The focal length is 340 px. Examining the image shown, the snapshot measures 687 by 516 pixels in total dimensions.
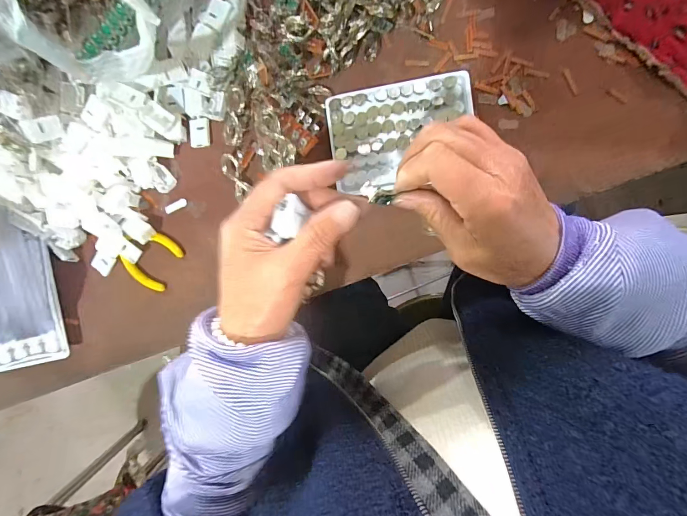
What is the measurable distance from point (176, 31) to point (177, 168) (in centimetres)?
12.6

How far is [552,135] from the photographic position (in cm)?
30.8

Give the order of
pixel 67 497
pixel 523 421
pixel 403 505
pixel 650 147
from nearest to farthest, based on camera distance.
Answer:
1. pixel 403 505
2. pixel 523 421
3. pixel 650 147
4. pixel 67 497

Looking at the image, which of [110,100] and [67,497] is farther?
[67,497]

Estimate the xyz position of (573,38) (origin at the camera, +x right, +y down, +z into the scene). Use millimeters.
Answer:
(205, -196, 307)

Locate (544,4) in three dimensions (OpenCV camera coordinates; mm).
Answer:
(178, -225, 305)

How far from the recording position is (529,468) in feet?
0.670

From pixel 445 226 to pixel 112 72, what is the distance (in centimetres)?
29.4

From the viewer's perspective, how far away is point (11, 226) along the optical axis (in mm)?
328

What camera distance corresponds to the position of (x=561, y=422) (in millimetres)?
212

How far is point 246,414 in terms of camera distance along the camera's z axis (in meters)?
0.228

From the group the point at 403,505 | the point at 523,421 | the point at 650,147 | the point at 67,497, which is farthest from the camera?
the point at 67,497

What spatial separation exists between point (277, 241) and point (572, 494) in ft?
0.733

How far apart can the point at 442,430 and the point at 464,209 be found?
0.167 metres

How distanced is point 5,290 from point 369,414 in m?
0.337

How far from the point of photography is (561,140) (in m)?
0.307

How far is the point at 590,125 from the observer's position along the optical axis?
0.306m

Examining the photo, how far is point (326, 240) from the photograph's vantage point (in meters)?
0.225

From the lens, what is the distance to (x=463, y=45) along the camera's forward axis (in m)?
0.316

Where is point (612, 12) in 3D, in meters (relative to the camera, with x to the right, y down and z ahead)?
(0.231, -0.211, 0.296)

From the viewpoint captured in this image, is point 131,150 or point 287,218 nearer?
point 287,218

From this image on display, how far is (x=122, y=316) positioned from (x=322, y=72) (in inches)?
12.33

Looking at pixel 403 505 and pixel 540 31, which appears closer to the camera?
pixel 403 505
